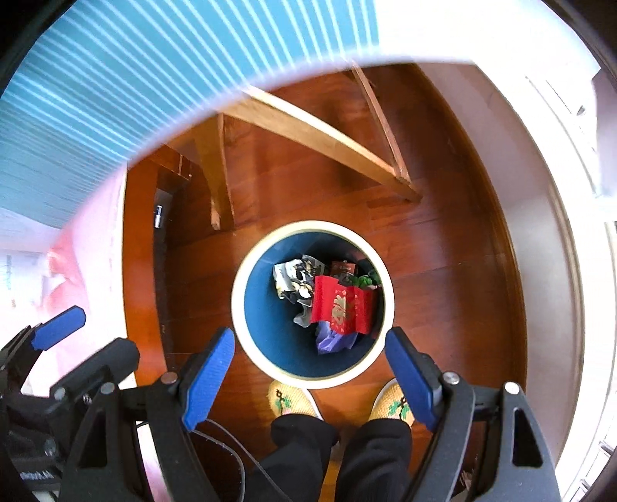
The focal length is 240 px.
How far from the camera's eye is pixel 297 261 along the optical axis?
1.301 ft

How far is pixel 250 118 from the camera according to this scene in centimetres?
21.9

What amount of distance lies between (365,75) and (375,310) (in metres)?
0.78

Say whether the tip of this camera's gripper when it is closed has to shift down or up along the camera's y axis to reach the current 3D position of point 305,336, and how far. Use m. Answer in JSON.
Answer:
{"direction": "down", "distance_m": 0.116}

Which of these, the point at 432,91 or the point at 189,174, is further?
the point at 189,174

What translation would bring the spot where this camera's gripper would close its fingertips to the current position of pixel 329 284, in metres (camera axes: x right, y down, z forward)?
(0.032, -0.007, 0.253)

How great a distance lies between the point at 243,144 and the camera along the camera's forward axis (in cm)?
69.6

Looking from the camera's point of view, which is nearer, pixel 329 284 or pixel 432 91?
pixel 329 284

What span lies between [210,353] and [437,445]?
0.09 m

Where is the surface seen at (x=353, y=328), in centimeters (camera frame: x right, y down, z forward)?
(7.7, 10.8, 39.9)

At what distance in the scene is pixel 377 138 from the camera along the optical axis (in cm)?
57.5

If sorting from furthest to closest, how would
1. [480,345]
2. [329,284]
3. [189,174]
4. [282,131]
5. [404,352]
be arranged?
[189,174] > [480,345] > [329,284] > [282,131] > [404,352]

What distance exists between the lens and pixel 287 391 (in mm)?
517

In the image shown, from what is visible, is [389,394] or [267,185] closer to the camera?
[389,394]

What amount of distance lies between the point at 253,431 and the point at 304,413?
0.25 meters

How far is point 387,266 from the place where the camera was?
535 millimetres

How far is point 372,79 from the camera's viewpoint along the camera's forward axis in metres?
0.60

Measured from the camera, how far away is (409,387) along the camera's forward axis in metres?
0.08

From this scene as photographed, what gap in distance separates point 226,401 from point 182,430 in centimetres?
71.0

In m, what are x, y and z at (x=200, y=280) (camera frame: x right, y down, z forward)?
(-0.338, 0.046, 0.679)

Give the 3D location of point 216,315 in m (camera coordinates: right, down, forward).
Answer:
(-0.275, 0.147, 0.649)

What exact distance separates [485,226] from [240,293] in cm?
57.4

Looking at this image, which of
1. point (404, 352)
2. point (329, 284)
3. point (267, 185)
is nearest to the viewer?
point (404, 352)

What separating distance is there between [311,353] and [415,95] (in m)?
0.79

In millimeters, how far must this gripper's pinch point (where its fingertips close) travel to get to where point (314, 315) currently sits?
260

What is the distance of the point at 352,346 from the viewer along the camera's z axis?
42.3 cm

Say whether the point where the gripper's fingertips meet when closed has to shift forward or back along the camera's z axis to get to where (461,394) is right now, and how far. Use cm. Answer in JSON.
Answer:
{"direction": "back", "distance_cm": 7.0}
